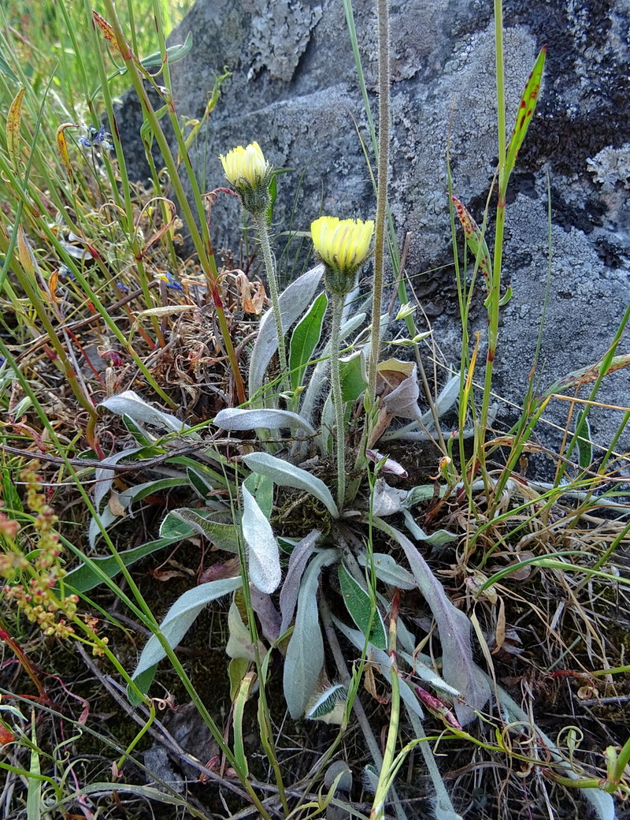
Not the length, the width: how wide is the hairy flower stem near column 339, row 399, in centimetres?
0.3

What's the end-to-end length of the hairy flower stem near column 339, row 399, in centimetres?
6.9

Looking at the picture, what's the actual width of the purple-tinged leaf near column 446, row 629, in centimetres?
1.0

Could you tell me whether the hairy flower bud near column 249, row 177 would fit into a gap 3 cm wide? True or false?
True.

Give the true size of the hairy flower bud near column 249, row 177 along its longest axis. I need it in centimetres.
2.3

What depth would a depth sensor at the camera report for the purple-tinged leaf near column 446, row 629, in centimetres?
22.3

